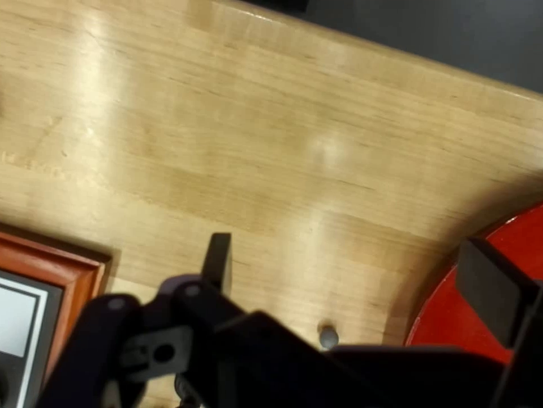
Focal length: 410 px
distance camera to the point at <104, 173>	24.9 centimeters
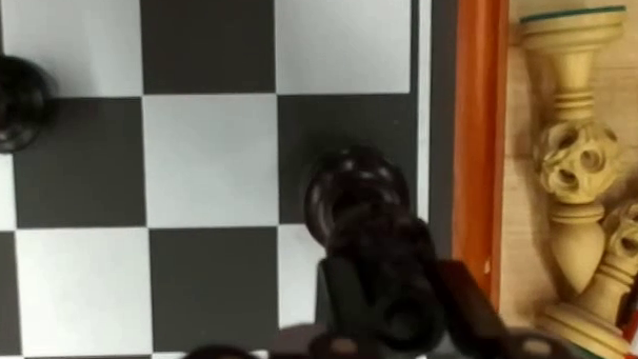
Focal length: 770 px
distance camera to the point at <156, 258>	23.0 centimeters
